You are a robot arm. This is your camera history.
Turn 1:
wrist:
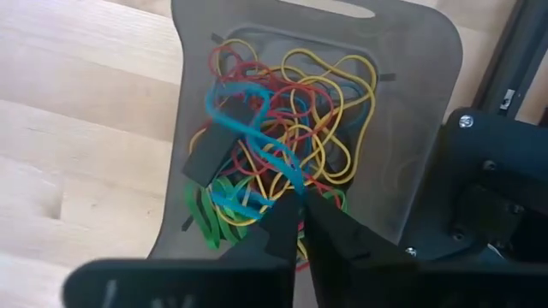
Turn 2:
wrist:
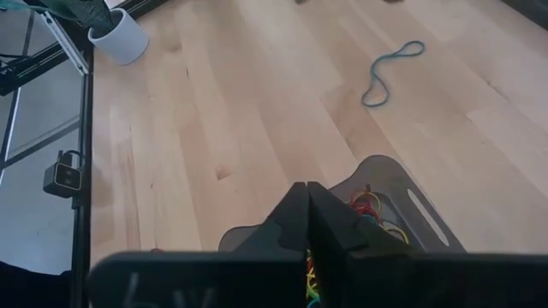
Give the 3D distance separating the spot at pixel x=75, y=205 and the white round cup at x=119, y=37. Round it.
0.34 m

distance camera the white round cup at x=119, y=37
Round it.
0.57 m

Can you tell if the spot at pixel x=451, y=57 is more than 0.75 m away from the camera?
Nope

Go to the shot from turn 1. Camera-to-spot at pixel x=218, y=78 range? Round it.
0.21 m

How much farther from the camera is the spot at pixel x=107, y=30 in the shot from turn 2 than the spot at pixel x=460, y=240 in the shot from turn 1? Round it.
0.37 m

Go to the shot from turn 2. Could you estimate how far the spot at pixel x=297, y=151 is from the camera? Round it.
0.39 m

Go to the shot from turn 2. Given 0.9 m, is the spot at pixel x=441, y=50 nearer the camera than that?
Yep

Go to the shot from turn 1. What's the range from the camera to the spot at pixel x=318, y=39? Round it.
0.20 m

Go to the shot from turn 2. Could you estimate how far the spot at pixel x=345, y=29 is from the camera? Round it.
0.46 m

